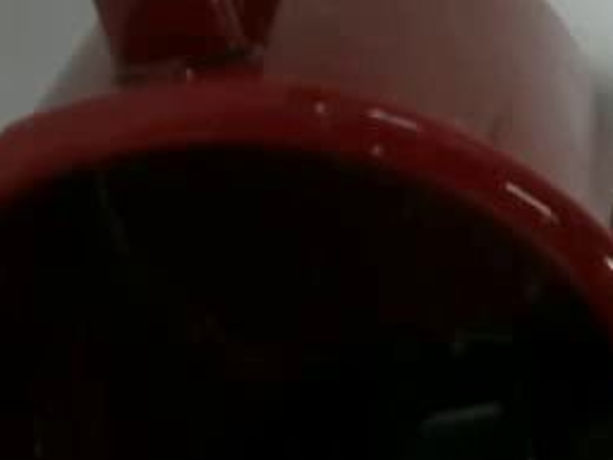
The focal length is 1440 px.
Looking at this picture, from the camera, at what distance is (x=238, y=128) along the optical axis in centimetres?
12.8

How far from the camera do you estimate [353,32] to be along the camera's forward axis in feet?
0.488

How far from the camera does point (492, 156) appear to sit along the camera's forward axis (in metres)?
0.131

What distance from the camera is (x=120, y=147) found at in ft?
0.429

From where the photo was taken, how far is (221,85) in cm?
12.9

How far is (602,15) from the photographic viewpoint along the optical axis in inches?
9.03

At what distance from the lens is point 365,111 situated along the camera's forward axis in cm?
12.9

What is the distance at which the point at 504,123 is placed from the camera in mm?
141

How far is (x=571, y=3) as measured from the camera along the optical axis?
0.753 ft
